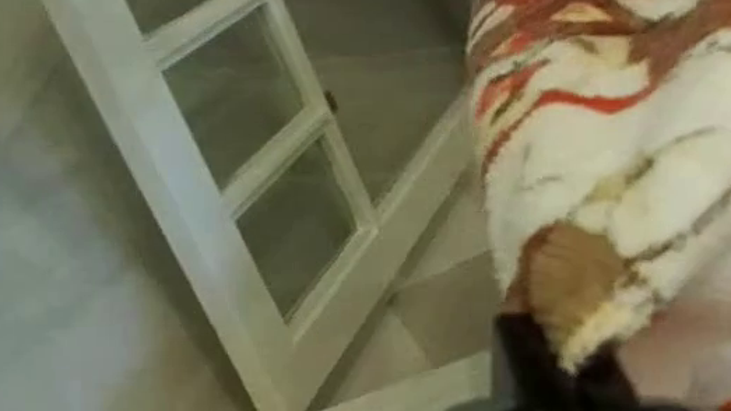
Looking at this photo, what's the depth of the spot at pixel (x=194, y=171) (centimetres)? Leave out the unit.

76.8

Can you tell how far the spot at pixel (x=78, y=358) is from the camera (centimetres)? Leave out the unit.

75.7

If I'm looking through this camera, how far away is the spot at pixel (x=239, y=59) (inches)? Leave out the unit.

36.8

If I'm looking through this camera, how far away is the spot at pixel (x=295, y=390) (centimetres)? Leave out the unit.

80.8

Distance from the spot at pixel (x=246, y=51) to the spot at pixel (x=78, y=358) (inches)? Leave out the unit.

13.2

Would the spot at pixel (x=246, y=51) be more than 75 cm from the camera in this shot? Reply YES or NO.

YES

